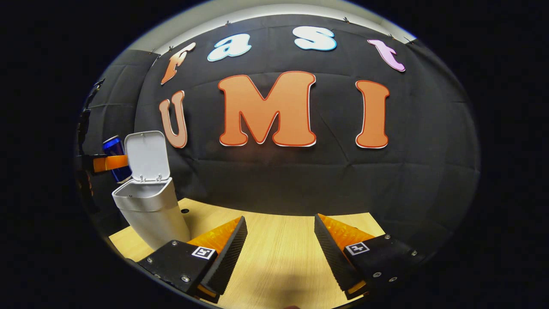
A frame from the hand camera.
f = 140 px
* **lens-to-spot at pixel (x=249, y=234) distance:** 0.451 m
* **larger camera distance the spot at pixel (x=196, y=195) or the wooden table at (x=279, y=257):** The spot at pixel (x=196, y=195)
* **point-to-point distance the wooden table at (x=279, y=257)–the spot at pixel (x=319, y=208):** 0.296 m
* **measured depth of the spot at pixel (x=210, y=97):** 0.457 m
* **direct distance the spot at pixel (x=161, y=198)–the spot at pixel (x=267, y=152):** 0.382 m
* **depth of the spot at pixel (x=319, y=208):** 0.538 m
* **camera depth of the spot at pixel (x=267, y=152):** 0.481 m
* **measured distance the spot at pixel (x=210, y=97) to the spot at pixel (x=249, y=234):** 0.634 m
